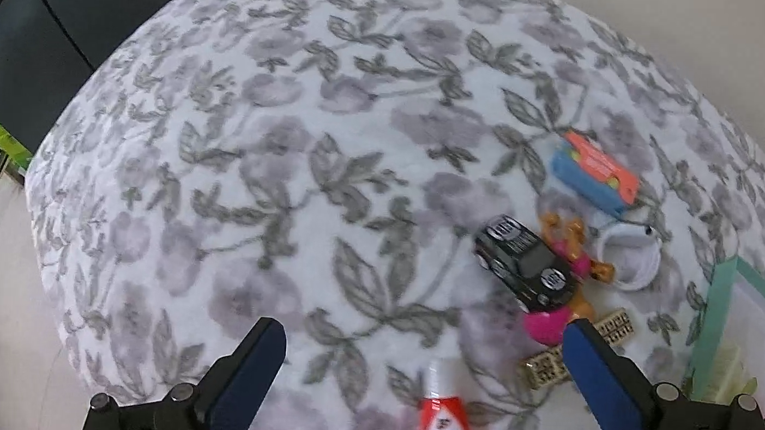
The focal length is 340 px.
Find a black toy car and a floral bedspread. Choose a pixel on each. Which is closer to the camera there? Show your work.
Black toy car: at (542, 283), depth ≈ 17.0 cm
Floral bedspread: at (300, 145), depth ≈ 24.8 cm
Depths: 17.0 < 24.8
Closer to the camera: black toy car
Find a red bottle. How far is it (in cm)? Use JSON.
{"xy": [443, 416], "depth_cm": 16.5}
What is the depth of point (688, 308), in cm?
20.3
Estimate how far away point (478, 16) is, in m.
0.317
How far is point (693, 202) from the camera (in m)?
0.236
